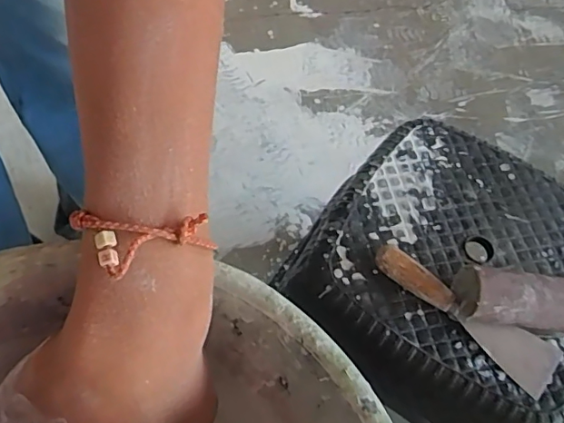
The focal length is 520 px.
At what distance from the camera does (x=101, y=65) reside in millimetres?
210

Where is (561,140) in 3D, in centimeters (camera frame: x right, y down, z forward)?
(61.0, -15.6, 116.7)

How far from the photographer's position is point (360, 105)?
1.165m

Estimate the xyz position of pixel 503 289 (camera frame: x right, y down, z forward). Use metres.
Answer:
(0.180, 0.063, 0.433)

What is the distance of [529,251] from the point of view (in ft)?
1.671

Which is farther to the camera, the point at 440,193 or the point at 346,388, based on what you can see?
the point at 440,193

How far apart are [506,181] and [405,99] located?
27.30 inches

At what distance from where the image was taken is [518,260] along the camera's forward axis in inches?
19.75

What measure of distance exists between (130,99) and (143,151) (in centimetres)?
2.1

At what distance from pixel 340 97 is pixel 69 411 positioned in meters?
1.035

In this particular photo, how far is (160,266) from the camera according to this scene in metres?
0.207

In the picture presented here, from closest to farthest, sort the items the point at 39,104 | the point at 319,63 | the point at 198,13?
1. the point at 198,13
2. the point at 39,104
3. the point at 319,63

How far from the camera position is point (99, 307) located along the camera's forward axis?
0.199 metres

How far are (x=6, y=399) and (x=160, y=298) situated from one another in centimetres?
9.9

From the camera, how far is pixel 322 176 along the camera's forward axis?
1.085 metres

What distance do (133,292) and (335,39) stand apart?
113.5 cm

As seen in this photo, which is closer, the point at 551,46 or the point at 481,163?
the point at 481,163

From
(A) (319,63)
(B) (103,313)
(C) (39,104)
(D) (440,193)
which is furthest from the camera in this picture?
(A) (319,63)

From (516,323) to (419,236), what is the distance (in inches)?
4.39

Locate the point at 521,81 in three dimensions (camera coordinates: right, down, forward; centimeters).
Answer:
(56.0, -30.5, 124.7)

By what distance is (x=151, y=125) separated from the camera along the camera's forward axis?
0.691 feet

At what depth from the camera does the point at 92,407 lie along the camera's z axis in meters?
0.209

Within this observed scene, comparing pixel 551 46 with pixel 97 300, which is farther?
pixel 551 46
